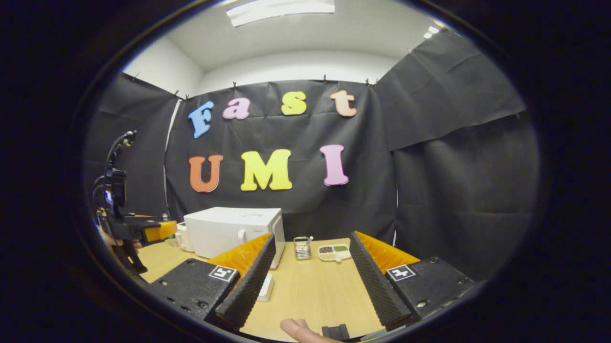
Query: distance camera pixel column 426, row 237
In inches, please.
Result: 24.6 in
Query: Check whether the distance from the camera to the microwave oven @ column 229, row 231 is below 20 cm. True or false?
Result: false
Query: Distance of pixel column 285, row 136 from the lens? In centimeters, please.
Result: 105.1 cm
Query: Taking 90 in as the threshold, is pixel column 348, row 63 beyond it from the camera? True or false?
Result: false
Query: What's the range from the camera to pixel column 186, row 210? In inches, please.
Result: 33.2 in
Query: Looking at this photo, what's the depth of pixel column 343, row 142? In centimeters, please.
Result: 102.6 cm
